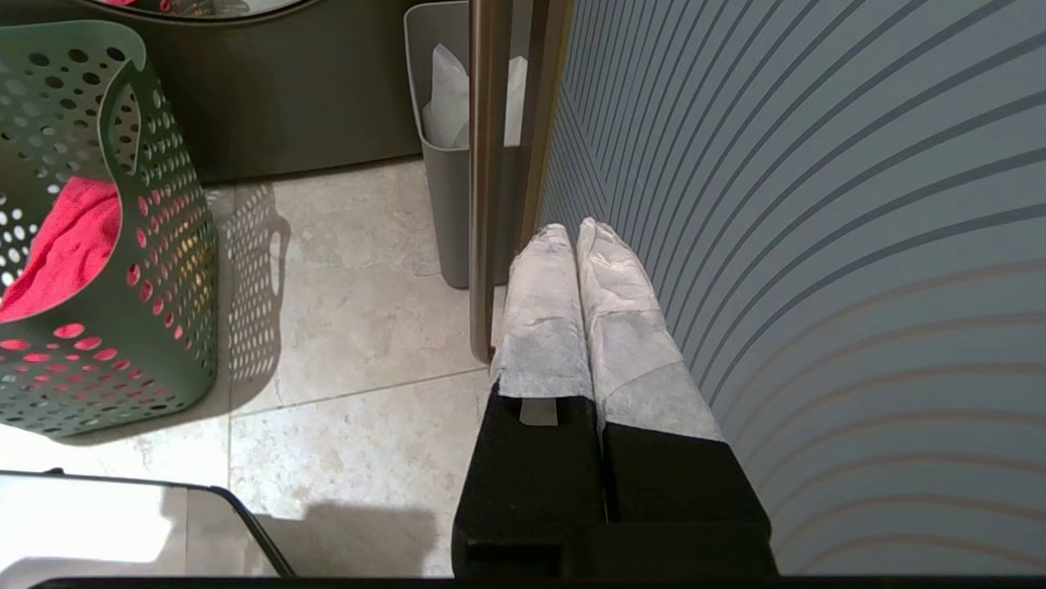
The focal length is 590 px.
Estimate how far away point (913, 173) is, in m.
0.166
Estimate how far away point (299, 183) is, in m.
0.927
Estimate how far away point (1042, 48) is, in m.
0.129
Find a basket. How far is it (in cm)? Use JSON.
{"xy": [163, 235], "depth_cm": 60.9}
